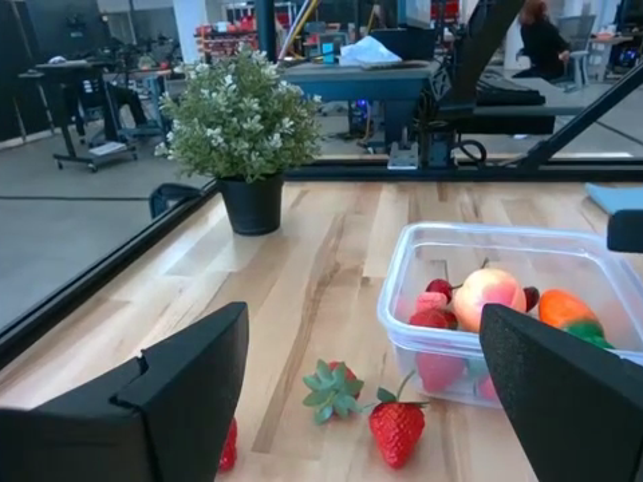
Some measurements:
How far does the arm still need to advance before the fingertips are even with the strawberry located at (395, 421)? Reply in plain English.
I'd say 10.8 cm.
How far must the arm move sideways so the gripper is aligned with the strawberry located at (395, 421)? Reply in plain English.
Should be 3.0 cm to the right.
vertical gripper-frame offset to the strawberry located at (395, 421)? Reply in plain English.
Move 12.9 cm down.
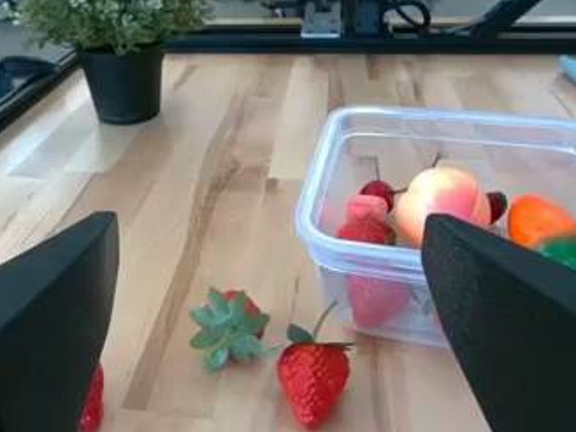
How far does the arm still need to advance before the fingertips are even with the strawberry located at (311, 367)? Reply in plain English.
I'd say 10.8 cm.
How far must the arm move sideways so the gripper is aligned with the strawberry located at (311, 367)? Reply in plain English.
Should be 3.0 cm to the right.
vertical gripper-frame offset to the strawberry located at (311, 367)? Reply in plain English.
Move 12.9 cm down.
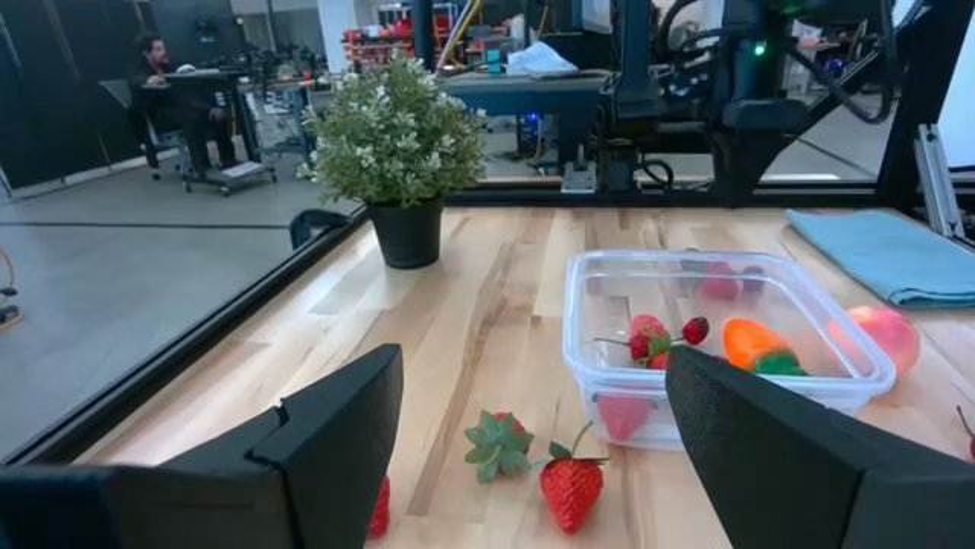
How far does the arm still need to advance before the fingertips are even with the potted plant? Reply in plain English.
I'd say 38.2 cm.
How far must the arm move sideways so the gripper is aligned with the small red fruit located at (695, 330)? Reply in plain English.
Should be 14.1 cm to the right.
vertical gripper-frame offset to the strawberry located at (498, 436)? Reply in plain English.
Move 12.8 cm down.
